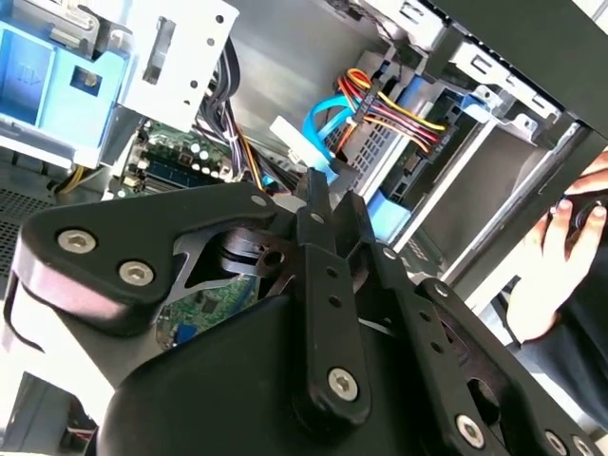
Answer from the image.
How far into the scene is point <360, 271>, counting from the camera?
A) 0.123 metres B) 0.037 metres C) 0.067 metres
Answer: A)
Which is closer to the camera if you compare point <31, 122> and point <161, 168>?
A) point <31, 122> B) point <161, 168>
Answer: A)
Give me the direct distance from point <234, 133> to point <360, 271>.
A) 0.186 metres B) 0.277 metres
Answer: A)
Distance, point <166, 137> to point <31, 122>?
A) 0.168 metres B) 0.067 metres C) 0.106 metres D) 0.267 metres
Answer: A)
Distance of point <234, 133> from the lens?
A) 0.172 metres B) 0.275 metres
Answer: B)
